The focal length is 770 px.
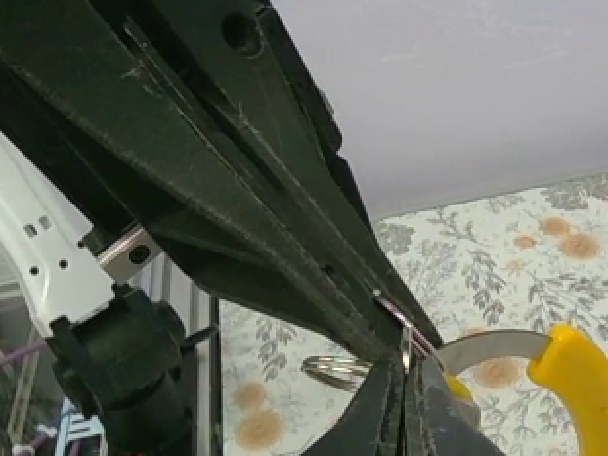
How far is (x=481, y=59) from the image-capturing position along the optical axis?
802mm

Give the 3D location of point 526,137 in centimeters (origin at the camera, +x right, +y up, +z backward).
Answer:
(25.6, 10.4, -86.1)

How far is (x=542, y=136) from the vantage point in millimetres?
861

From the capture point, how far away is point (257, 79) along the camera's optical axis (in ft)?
0.549

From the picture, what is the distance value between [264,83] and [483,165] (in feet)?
2.440

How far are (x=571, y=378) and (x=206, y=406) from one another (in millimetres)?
501

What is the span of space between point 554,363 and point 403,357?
4.3 centimetres

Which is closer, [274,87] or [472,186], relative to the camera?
[274,87]

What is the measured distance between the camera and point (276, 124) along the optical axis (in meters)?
0.167

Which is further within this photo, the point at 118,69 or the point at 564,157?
the point at 564,157

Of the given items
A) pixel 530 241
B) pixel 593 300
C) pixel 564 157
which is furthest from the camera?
pixel 564 157

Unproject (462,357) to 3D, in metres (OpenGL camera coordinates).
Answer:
(0.036, -0.029, -0.169)

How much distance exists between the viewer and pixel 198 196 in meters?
0.164

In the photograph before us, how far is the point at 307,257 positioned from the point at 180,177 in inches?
1.22

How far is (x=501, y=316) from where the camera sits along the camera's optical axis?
0.671 m

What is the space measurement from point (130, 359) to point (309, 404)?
162mm

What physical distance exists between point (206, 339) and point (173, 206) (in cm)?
52.8

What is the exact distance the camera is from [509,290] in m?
0.695

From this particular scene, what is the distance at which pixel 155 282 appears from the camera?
77.1 centimetres

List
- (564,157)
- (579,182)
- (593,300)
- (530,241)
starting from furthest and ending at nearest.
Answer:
1. (564,157)
2. (579,182)
3. (530,241)
4. (593,300)

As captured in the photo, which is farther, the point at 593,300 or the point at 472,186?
the point at 472,186

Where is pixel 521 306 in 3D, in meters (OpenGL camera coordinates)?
(0.197, -0.071, -0.676)

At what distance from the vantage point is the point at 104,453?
630mm
